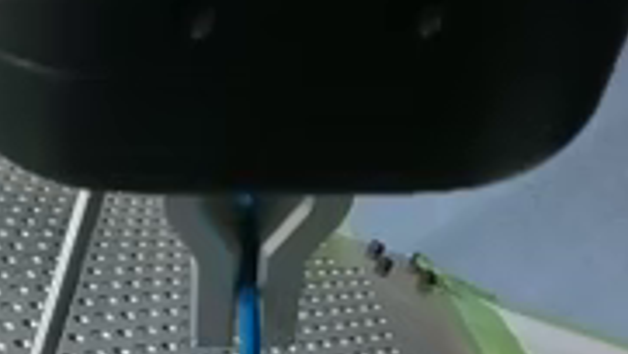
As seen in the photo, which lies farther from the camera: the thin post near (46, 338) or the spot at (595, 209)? The spot at (595, 209).
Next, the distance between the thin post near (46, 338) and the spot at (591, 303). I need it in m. About 0.673 m.
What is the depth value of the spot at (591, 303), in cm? About 90.1 cm.
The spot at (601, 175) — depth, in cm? About 103.0 cm.
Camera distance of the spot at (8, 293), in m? About 0.441 m.
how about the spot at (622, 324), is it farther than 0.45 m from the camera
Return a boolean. True
